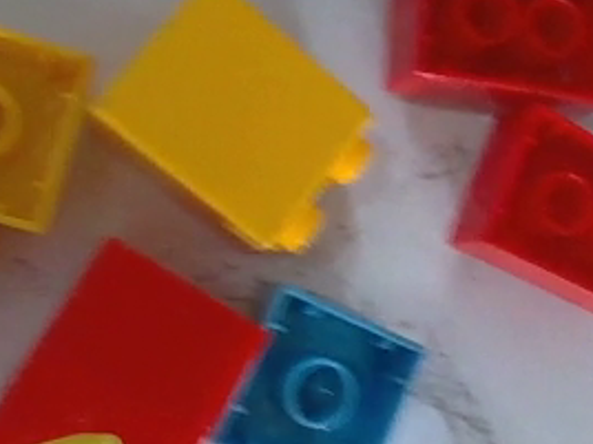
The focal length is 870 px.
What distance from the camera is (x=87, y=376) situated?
0.471ft

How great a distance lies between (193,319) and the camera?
0.485ft

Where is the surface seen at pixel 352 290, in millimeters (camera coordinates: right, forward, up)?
(12, 187, -15)

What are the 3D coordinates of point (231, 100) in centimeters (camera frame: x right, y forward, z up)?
(-1.1, 15.0, 2.1)

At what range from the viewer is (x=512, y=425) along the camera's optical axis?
19.5 centimetres

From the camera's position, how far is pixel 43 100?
154 mm

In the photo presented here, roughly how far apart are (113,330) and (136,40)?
64 millimetres

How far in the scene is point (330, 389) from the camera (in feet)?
0.545

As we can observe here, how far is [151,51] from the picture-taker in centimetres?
14.8

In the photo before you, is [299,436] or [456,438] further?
[456,438]

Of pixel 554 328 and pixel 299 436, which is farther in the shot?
pixel 554 328

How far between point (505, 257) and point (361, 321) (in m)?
0.035

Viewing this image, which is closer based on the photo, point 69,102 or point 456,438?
point 69,102

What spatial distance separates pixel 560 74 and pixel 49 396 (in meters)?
0.117

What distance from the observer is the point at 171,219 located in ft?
0.587

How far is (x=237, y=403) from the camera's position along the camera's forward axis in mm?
160

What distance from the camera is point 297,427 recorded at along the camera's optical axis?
163 mm

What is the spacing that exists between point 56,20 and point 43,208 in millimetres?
45

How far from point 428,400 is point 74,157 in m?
0.091

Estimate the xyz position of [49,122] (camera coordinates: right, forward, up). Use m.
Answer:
(-0.042, 0.154, 0.017)

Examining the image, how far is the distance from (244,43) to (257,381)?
0.061 m
